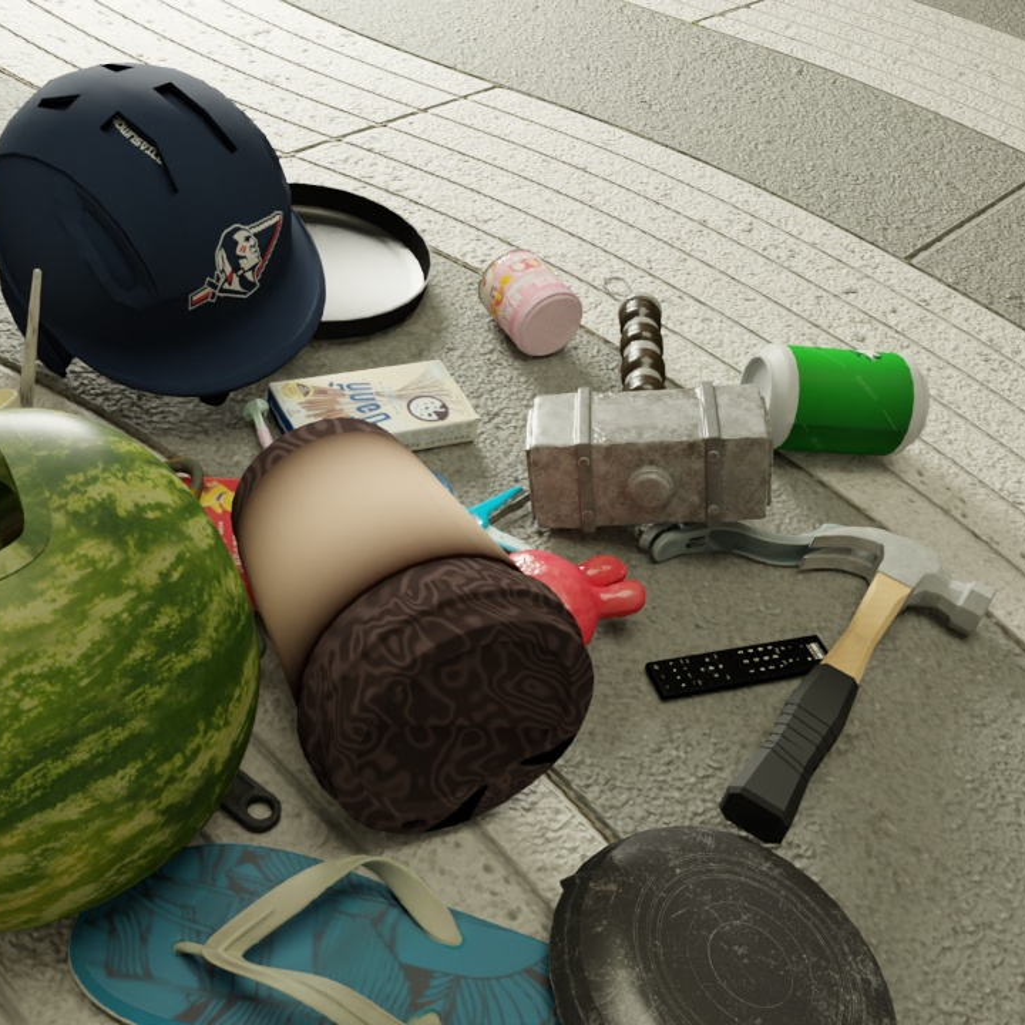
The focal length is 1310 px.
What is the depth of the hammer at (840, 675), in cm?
88.3
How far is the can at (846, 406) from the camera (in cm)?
109.5
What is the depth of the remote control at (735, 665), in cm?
90.7
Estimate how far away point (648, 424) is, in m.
1.02
